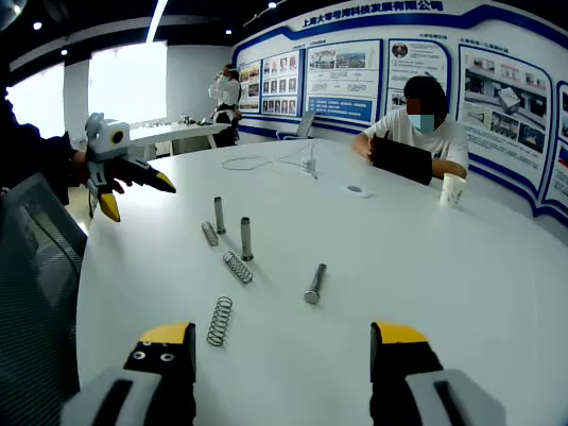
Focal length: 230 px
> So how far away from us is pixel 122,235 in this picture (feet)? Reply in plain English.
Depth: 1.0 ft.
> What's the distance from my viewpoint to pixel 407,246 (feet)? Reply in plain English.
Looks like 1.1 ft.
> Pixel 209,65 and pixel 119,85: which of them is farther from the lens? Reply in plain English.
Probably pixel 209,65.
> Distance from camera: which is greater, pixel 390,336 or pixel 275,55? Reply in plain English.
Probably pixel 275,55.
> Length of the straight line joining pixel 390,336 and pixel 372,47 (feet)? Reply in plain English.
Straight line: 8.8 ft.
> Please report the distance between the lens and pixel 372,47. Answer in feet. Reply in plain English.
Estimated at 5.9 ft.
> distance pixel 209,65 and pixel 407,246
Answer in feet. Reply in plain English.
Estimated: 16.9 ft.
